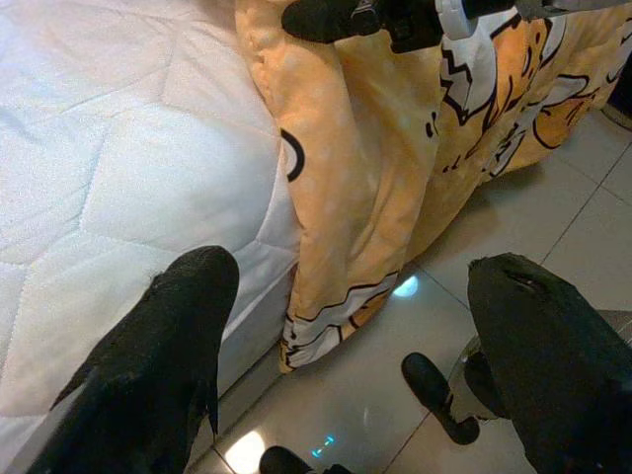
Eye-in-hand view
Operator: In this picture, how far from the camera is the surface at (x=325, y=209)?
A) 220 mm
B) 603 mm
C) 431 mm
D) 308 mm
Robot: D)
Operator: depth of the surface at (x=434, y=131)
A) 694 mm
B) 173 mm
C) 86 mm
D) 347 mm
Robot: D)
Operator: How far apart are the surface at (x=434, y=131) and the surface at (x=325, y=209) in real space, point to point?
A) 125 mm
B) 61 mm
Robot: A)
